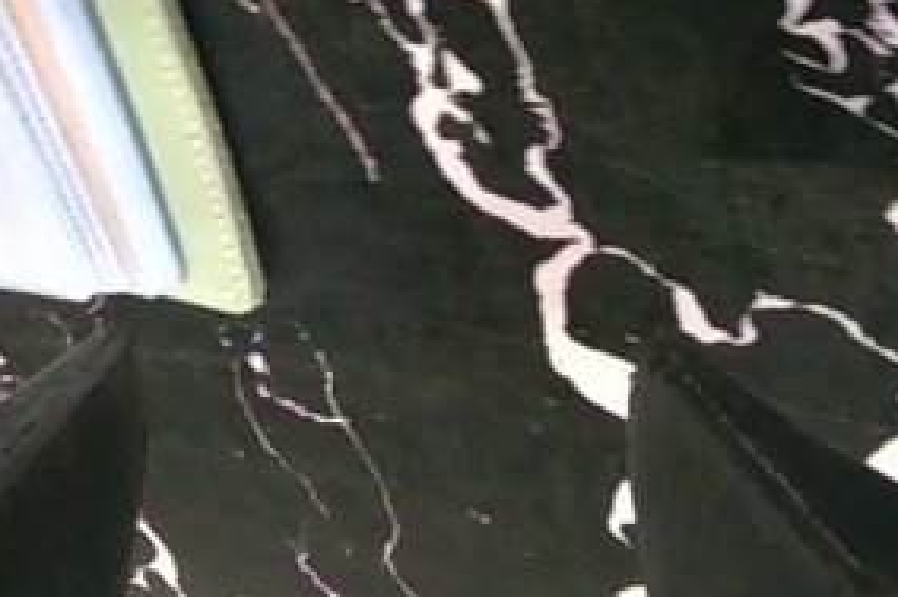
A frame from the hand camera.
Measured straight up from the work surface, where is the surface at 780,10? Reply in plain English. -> Its height is 0 millimetres.
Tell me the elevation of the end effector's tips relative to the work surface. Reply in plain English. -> I'd estimate 44 millimetres.
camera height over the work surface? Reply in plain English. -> It's 132 millimetres up.
